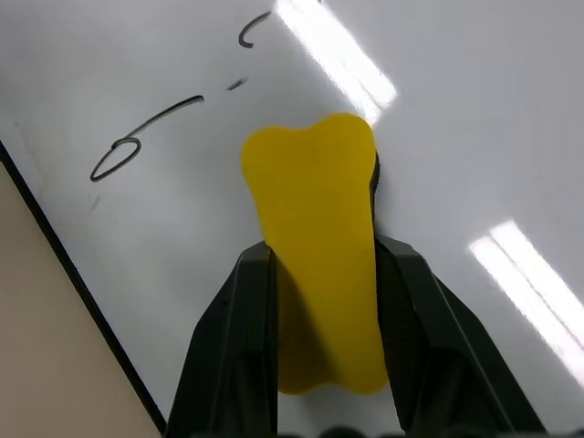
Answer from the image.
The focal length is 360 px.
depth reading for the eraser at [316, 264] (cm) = 8.7
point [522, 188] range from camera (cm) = 10.1
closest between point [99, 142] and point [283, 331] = point [283, 331]
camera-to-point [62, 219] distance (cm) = 13.9
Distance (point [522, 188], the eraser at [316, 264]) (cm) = 6.5
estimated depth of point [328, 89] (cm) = 11.8
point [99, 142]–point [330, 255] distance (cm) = 10.2
